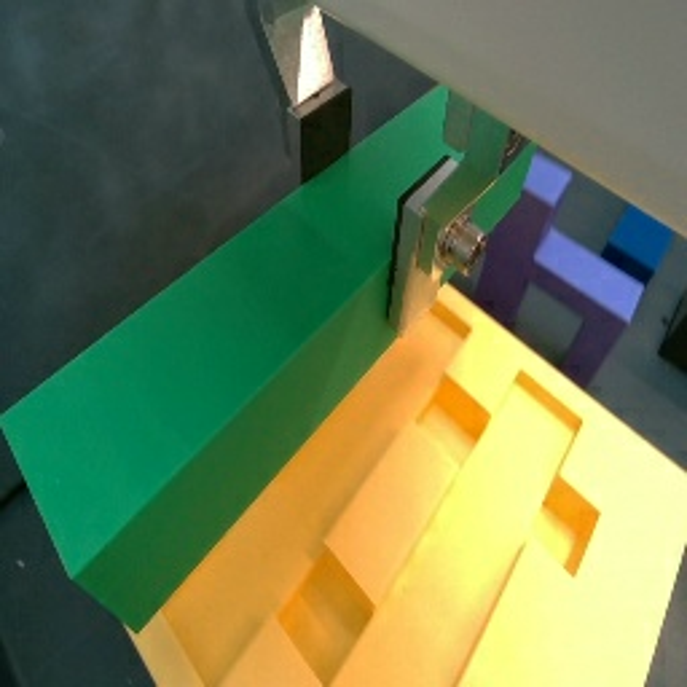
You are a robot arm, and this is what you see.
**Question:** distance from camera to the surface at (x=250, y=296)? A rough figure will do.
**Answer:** 113 mm

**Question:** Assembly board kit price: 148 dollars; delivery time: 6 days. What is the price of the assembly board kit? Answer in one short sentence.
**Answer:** The assembly board kit costs 148 dollars.

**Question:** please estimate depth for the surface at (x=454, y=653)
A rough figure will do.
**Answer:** 189 mm

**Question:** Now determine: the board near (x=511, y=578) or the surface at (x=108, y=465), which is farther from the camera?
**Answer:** the board near (x=511, y=578)

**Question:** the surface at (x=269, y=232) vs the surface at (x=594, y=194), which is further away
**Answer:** the surface at (x=594, y=194)

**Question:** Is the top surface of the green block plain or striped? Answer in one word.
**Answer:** Plain

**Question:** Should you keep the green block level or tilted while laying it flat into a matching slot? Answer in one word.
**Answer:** Level

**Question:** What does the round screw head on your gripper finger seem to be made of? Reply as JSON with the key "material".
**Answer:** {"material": "metal"}

